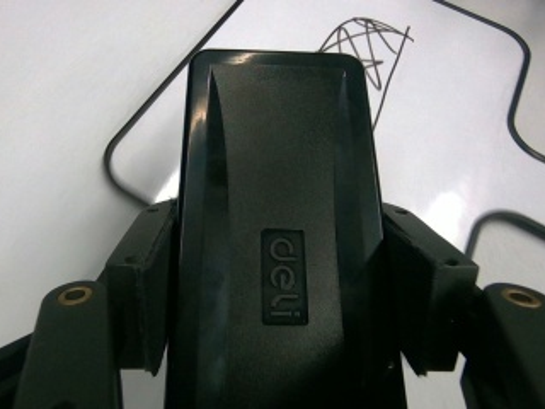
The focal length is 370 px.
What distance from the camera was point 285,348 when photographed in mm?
72

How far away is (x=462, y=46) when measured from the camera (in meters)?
0.224

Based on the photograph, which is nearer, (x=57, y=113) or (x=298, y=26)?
(x=57, y=113)

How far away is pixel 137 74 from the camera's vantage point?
188 mm

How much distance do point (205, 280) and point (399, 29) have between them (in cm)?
20.9

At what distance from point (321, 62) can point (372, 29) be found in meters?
0.147

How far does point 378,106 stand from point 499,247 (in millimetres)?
88

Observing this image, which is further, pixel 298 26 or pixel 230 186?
pixel 298 26

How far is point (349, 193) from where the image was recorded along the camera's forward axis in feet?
0.280

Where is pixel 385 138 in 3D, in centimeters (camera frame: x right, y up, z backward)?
(5.6, 3.3, -18.9)

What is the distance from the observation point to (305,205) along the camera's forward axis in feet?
0.271

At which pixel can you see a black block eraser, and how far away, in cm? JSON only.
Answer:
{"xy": [275, 212], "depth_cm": 8.1}

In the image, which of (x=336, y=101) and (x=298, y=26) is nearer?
(x=336, y=101)

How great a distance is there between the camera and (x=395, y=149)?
188 mm

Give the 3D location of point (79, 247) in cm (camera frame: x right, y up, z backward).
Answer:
(-8.1, -1.8, -14.8)

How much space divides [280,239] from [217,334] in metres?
0.023

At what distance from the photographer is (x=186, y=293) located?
73 millimetres

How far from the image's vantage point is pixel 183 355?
0.069 m
